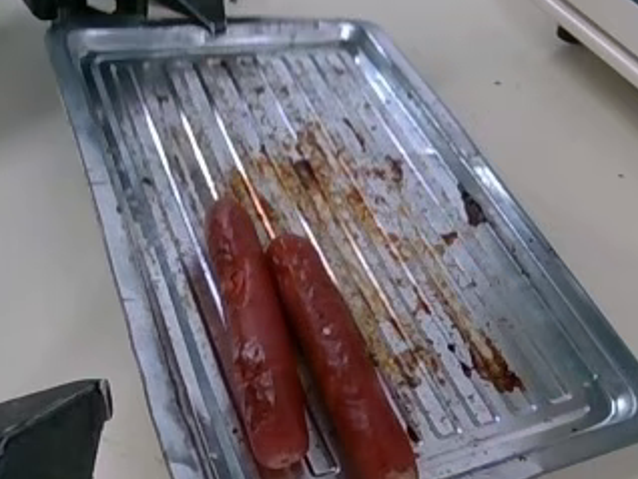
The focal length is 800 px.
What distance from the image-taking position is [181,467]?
20.8 cm

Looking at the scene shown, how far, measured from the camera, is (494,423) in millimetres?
242

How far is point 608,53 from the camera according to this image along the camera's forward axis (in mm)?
382

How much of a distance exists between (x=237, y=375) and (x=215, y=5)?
13.0cm

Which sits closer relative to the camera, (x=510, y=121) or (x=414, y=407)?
(x=414, y=407)

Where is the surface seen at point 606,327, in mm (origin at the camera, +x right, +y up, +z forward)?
(101, -31, 272)

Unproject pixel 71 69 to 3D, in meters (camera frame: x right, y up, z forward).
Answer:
(-0.097, 0.066, 0.325)

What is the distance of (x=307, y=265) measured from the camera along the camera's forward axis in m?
0.26

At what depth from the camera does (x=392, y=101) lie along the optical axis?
0.37 metres

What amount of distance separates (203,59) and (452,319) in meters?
0.17

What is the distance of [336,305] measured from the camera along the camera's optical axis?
9.83 inches

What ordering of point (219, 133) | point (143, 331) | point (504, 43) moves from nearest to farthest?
point (143, 331)
point (219, 133)
point (504, 43)

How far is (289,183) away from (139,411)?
0.11 metres

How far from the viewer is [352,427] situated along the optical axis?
0.21 meters

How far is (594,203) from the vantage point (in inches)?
14.06

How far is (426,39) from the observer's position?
0.46m

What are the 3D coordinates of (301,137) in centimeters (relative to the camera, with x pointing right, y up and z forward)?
(-0.7, 4.2, 34.2)

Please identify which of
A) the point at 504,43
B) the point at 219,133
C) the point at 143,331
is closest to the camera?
the point at 143,331

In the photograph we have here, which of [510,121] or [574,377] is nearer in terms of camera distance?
[574,377]

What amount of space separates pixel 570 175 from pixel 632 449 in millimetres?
160

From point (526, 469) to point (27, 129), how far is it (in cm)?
25.7

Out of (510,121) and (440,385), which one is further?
(510,121)

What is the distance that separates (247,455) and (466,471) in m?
0.06
